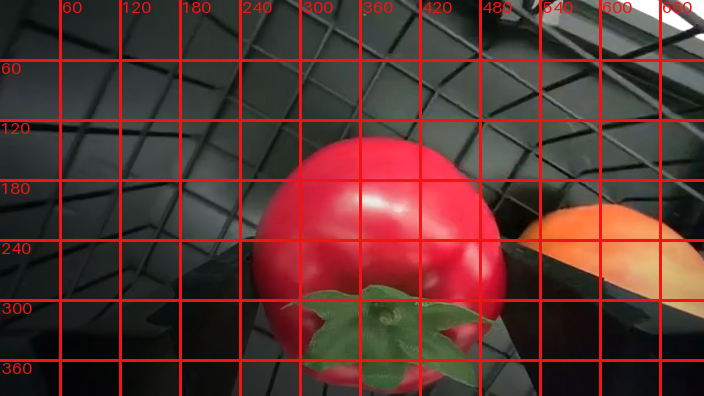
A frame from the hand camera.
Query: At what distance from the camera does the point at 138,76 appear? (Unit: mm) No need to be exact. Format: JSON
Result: {"estimate_mm": 174}
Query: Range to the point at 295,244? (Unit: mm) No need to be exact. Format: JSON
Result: {"estimate_mm": 89}
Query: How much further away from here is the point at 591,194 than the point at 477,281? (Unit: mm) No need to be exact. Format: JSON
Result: {"estimate_mm": 96}
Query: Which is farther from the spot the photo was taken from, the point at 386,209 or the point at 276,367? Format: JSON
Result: {"estimate": "point at 276,367"}
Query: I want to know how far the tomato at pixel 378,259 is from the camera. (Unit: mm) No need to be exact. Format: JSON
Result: {"estimate_mm": 87}
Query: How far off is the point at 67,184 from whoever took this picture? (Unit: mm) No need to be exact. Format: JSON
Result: {"estimate_mm": 181}
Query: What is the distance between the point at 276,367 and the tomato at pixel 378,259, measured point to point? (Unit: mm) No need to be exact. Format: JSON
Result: {"estimate_mm": 146}
